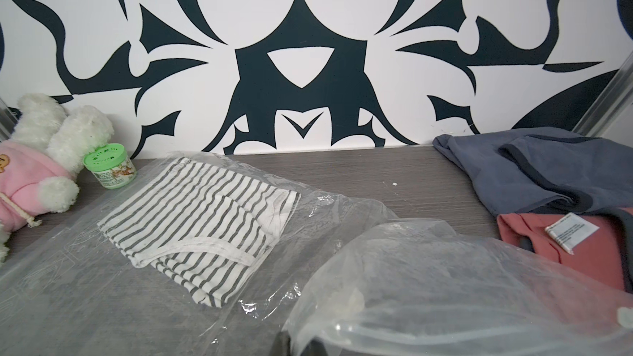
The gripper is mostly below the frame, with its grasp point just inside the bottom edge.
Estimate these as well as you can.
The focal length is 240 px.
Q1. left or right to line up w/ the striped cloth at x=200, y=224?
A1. Left.

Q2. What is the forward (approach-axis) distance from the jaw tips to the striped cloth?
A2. 26.3 centimeters.

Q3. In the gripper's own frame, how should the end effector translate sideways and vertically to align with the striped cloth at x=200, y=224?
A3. Left by 13.9 centimeters, then down by 10.0 centimeters.

